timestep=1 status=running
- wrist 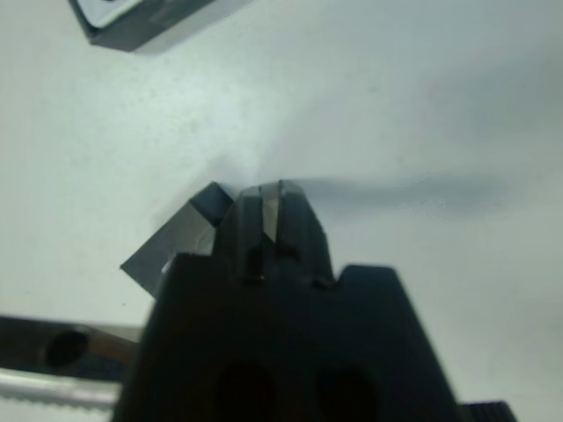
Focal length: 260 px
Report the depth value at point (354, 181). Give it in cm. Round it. Looks like 11cm.
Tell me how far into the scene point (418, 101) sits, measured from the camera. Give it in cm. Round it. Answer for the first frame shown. The depth is 9cm.
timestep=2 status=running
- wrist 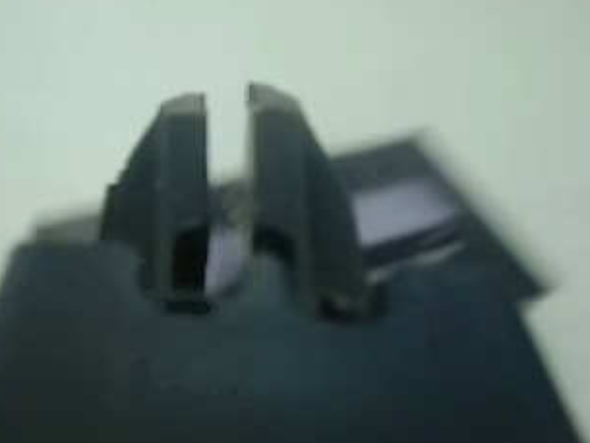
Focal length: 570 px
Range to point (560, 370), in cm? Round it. That's 16cm.
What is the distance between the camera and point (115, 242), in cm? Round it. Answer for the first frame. About 15cm from the camera.
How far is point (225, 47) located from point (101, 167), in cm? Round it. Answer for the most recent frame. The distance is about 8cm.
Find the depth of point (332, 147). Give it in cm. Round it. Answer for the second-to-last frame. Estimated at 11cm.
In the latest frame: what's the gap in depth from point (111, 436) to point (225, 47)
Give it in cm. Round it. It's 17cm deeper.
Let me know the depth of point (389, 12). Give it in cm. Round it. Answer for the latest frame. 26cm, roughly.
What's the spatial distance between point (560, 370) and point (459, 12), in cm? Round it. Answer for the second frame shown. Straight line: 18cm.
